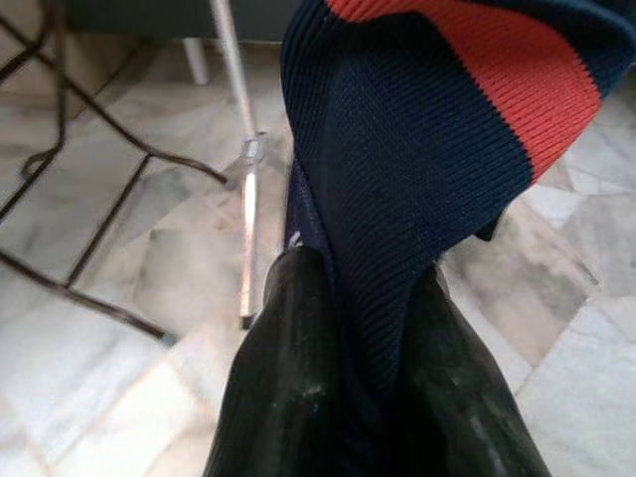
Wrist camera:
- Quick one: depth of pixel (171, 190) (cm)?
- about 106.4 centimetres
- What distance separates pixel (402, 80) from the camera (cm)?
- about 6.2 centimetres
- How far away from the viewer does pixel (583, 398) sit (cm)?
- about 74.5 centimetres
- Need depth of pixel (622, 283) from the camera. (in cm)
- about 88.7 centimetres
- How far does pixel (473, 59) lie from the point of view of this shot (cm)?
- about 5.9 centimetres
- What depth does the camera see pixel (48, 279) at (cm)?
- about 71.6 centimetres
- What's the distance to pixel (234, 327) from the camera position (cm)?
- about 82.4 centimetres
